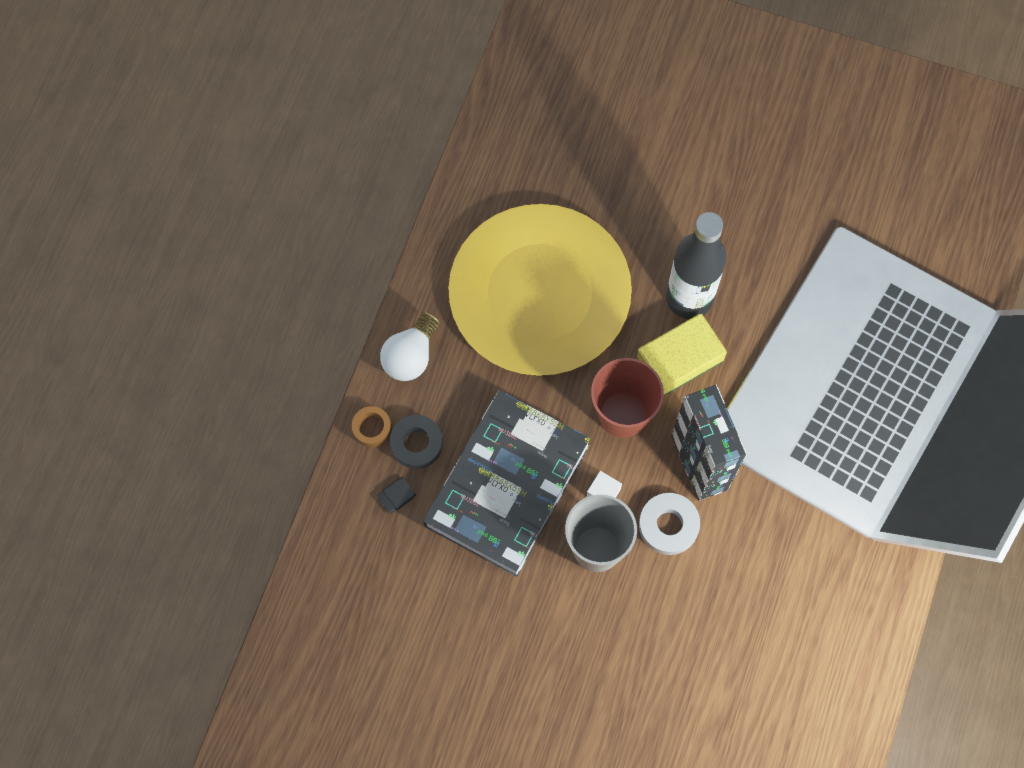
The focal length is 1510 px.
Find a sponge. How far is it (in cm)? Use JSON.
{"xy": [683, 353], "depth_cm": 185.3}
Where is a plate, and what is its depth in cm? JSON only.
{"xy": [540, 289], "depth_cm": 191.6}
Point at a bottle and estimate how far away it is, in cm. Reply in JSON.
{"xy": [697, 268], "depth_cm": 175.9}
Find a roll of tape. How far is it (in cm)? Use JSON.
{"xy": [410, 427], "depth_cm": 184.9}
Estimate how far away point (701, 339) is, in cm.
185.8
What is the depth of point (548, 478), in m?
1.811
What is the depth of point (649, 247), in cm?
193.5
